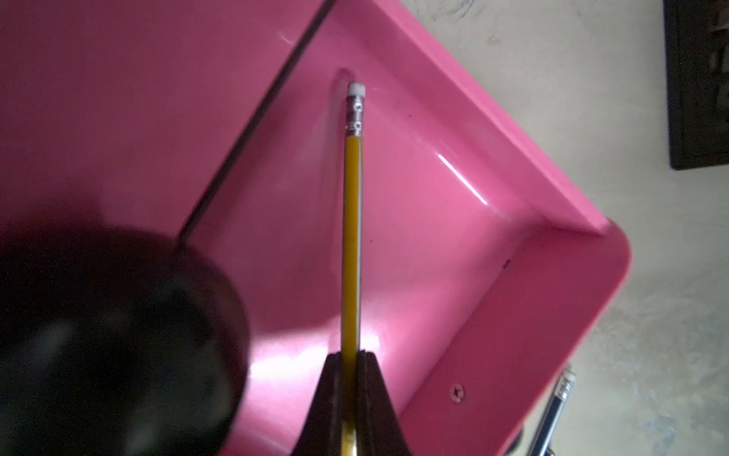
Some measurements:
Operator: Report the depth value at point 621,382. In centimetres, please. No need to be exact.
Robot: Estimated at 19 centimetres.
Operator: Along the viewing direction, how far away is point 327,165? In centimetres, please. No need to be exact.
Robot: Around 11 centimetres.
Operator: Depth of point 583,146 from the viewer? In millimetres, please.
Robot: Close to 178 millimetres.
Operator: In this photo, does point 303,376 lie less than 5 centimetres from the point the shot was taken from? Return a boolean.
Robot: false
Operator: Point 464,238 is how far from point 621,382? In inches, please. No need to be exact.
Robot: The distance is about 8 inches.
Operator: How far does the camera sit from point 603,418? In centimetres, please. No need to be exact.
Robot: 19 centimetres or so.
